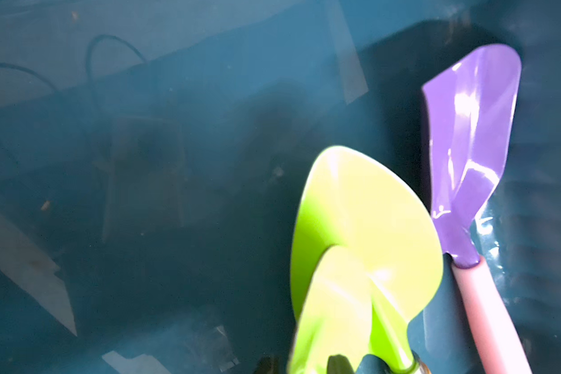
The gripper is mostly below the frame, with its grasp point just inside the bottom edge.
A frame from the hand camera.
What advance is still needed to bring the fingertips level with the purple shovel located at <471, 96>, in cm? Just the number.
7.3

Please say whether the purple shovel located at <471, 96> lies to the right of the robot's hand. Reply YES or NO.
YES

